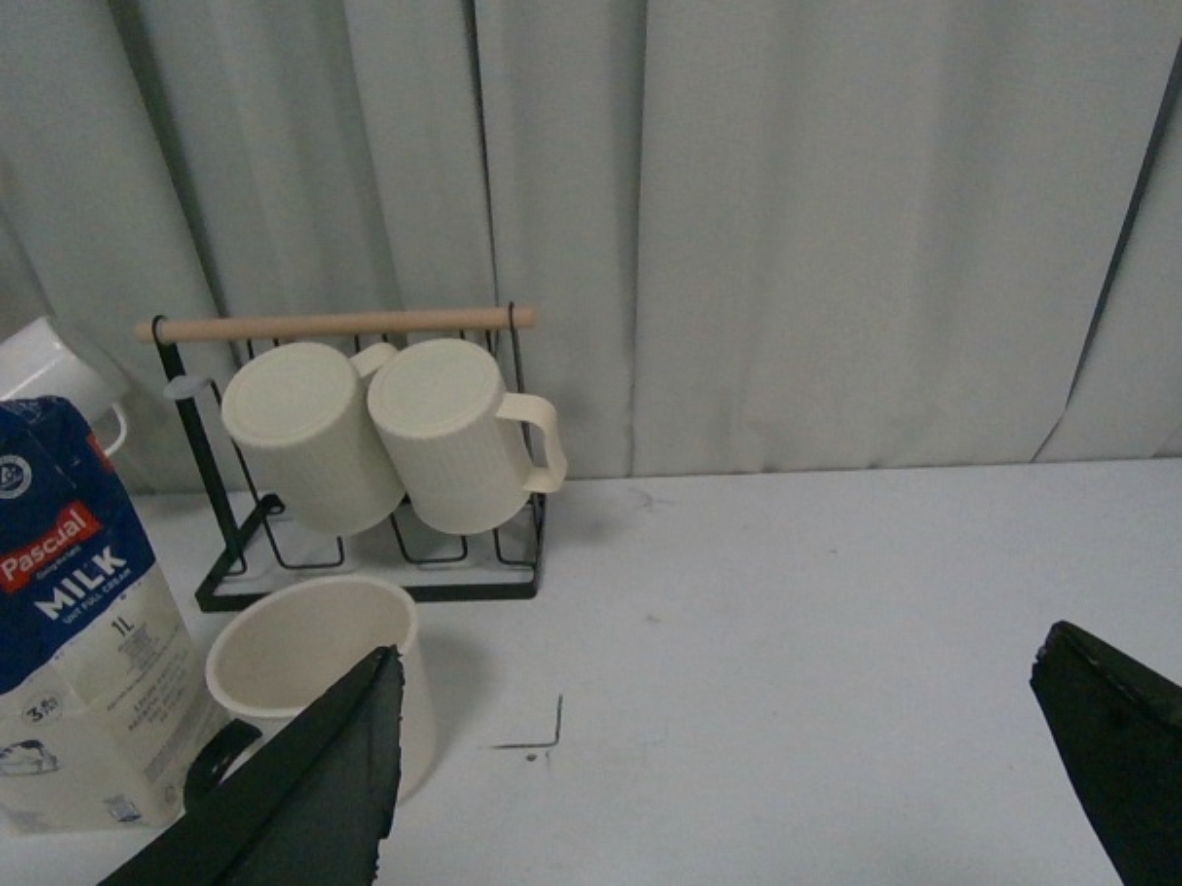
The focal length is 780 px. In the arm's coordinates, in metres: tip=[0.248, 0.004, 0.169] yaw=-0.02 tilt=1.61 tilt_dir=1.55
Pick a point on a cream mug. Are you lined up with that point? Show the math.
Cream mug: pixel (310, 663)
Spot straight below the gripper: below the picture
Gap right in the picture: about -0.176 m
Gap up in the picture: about 0.228 m
Picture right, in the arm's axes = (cos(yaw), sin(yaw)) = (cos(-0.02), sin(-0.02)) = (1.000, -0.020)
Picture up, in the arm's axes = (-sin(yaw), cos(yaw)) = (0.020, 1.000)
Move = gap right * picture right + gap up * picture up = -0.176 * (1.000, -0.020) + 0.228 * (0.020, 1.000) = (-0.171, 0.232) m
New position = tip + move = (0.248, 0.004) + (-0.171, 0.232) = (0.077, 0.236) m
Distance to move = sqrt((-0.171)^2 + 0.232^2) = 0.288 m
Lined up (within 0.02 m)? 0.288 >= 0.02, so no
